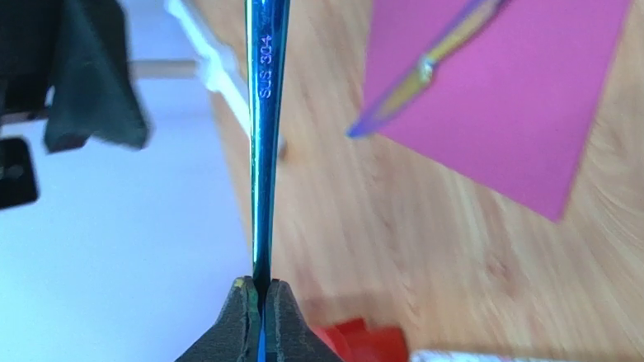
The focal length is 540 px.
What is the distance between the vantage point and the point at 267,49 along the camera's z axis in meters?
0.102

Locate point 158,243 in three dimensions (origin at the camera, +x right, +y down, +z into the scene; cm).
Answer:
(-22.1, 8.4, 70.1)

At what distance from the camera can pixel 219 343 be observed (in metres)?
0.096

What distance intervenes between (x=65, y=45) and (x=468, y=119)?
0.814ft

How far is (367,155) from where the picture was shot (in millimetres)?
467

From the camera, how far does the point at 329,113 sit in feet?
1.675

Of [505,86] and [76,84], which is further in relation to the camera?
[505,86]

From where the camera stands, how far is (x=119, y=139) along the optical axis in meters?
0.202

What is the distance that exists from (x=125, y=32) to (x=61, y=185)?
525 millimetres

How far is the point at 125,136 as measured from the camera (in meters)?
0.197

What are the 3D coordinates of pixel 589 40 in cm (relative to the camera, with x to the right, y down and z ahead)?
(13.3, -6.9, 29.0)

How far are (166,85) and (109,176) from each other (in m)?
0.162

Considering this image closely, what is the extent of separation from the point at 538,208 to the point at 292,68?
0.311m

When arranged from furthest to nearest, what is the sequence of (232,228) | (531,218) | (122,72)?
(232,228) > (531,218) > (122,72)

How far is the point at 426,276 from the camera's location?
1.378 feet

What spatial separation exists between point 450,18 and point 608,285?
18.9cm

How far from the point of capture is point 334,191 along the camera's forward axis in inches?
20.51

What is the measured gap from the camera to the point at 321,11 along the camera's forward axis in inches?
19.63

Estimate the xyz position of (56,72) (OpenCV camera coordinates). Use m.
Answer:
(-0.119, -0.048, 0.233)

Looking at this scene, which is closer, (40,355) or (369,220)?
(369,220)

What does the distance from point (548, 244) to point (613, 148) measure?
0.067 m

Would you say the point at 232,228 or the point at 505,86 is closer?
the point at 505,86

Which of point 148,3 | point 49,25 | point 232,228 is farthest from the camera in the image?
point 148,3
